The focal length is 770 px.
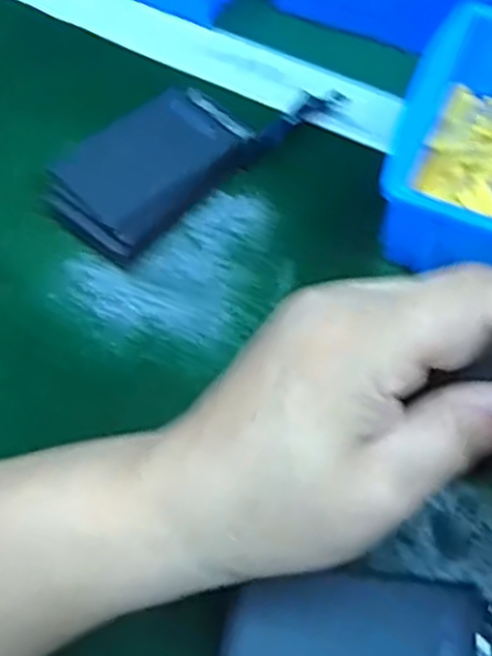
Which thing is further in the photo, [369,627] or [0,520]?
[369,627]

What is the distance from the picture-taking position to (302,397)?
201 millimetres

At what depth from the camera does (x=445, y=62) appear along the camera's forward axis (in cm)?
34.0

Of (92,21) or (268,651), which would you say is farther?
(92,21)

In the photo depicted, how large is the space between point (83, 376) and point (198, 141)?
0.12 m

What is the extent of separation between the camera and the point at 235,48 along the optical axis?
432mm

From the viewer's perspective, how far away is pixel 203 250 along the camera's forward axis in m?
0.37

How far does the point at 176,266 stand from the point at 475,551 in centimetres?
17.7

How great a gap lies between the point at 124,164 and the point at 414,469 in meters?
0.21

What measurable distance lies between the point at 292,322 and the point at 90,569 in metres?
0.08

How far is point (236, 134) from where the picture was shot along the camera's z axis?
367mm

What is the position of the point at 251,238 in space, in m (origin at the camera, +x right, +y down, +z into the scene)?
(0.003, -0.045, 0.375)

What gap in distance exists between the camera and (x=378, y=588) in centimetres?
26.0

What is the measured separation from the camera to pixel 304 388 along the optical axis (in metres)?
0.20

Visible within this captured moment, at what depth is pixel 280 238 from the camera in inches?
14.88

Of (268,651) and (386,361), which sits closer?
(386,361)

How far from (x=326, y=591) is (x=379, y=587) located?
0.68 inches

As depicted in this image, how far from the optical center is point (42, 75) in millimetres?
409

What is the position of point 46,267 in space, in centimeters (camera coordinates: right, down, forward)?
(-9.1, -3.0, 36.1)

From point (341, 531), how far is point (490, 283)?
74 millimetres

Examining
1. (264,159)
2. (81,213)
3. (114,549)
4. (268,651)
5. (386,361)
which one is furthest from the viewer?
(264,159)

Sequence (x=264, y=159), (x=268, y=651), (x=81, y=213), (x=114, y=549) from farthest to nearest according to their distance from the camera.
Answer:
(x=264, y=159), (x=81, y=213), (x=268, y=651), (x=114, y=549)

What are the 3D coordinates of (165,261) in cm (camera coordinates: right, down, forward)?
(-3.7, -3.3, 36.4)
